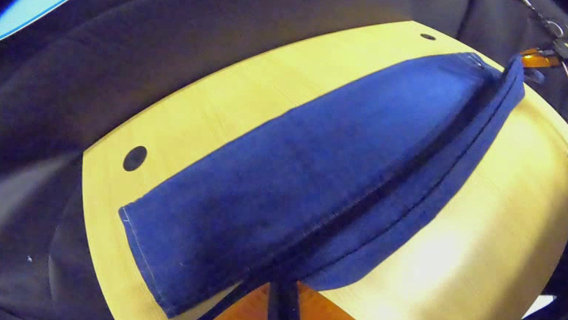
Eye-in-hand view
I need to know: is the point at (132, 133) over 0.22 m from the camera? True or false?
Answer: True.
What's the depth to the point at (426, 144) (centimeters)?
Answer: 28.1 cm.
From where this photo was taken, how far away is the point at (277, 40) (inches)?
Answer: 17.8 in.
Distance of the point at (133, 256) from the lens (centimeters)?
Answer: 23.5 cm.
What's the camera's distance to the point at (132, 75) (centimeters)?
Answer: 32.3 cm.
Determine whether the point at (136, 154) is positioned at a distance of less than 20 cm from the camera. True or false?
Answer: False.
